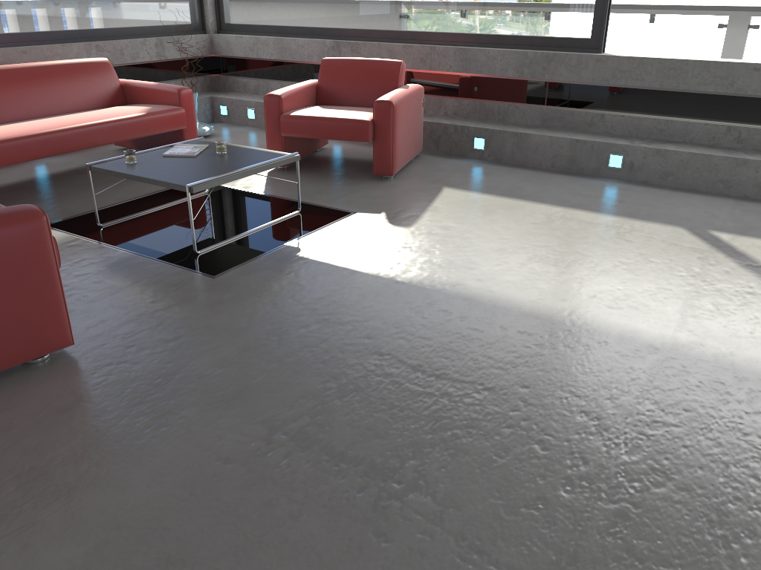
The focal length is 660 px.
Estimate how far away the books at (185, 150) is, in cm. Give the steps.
Opposite edges: (162, 155), (208, 145)
Actual size ≈ 32.9 cm
Size in the image = √((208 − 162)² + (155 − 145)²) = 47 px
Distance from the camera = focal length × actual size ÷ size in the image = 660 × 32.9 ÷ 47 = 462.0 cm
